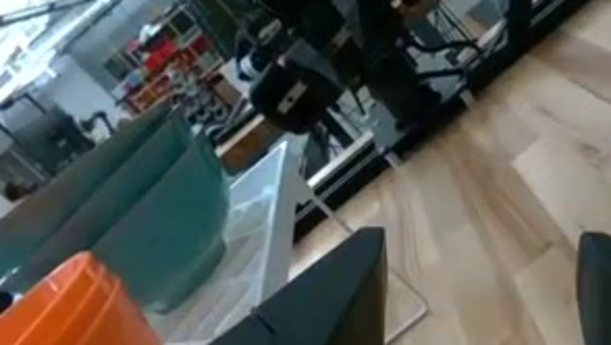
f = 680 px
The camera is separated from the spot at pixel 348,321 by 7.4cm.
The z-distance from the camera to the spot at pixel 574,314 is 35.2cm.
The spot at pixel 119,44 is at a depth of 523.6cm.
